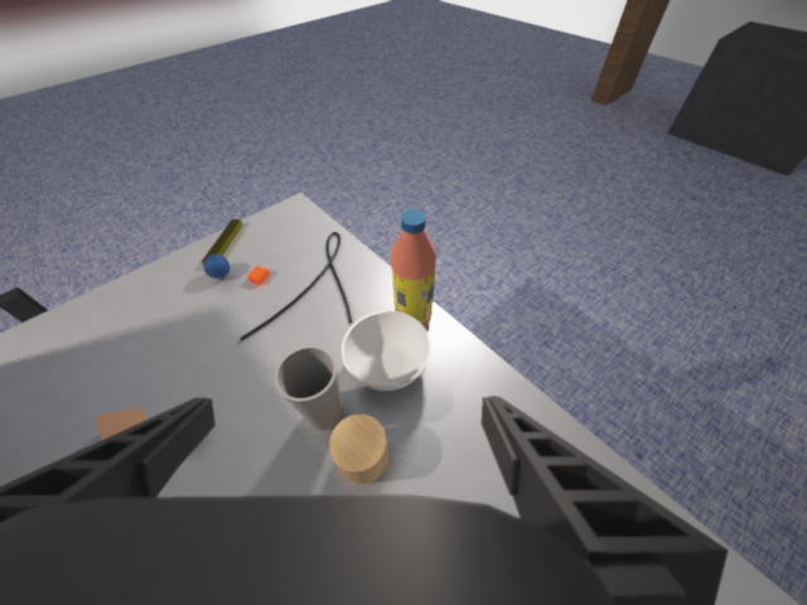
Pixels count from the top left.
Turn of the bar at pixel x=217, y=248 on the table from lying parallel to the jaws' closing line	80 degrees
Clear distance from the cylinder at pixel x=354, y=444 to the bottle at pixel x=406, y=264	16.5cm
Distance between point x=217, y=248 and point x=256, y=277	11.8cm
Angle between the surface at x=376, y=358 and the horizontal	2 degrees
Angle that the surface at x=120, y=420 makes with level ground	40 degrees
